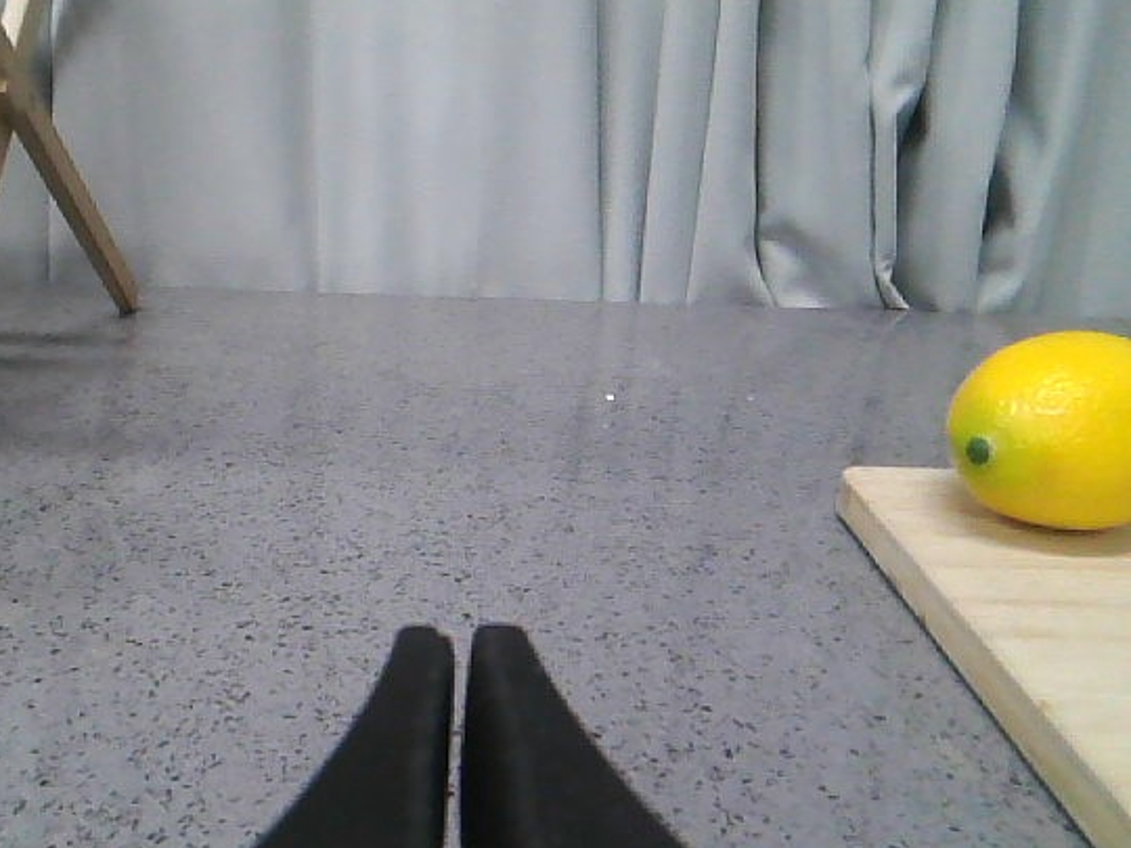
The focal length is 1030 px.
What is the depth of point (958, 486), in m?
0.377
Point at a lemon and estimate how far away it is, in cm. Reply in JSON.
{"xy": [1039, 415], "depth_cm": 31.5}
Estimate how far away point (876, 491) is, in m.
0.373
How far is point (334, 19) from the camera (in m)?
0.652
